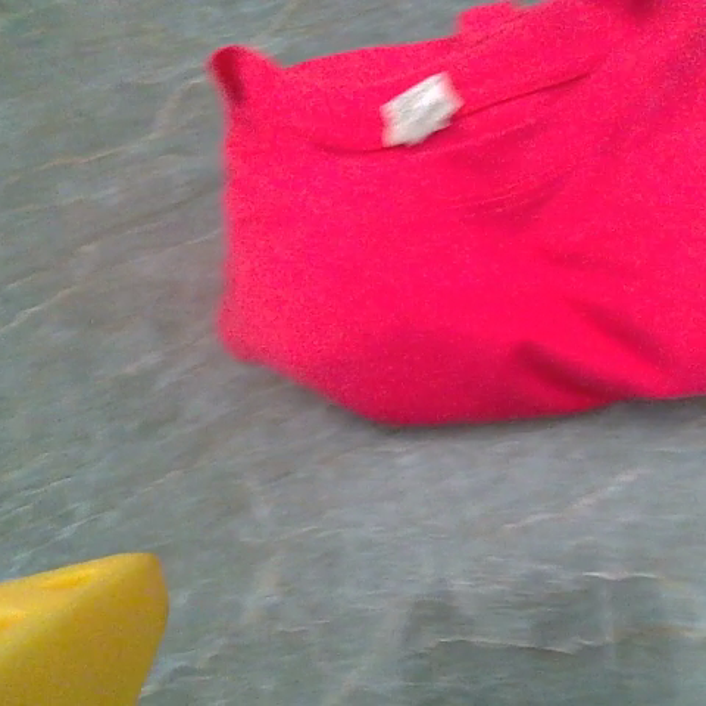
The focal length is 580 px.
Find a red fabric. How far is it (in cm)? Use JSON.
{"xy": [592, 243], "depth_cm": 19.8}
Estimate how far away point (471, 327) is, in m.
0.198
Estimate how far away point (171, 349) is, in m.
0.264
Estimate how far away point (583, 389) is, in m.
0.203
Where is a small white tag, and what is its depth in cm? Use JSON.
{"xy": [422, 111], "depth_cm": 20.6}
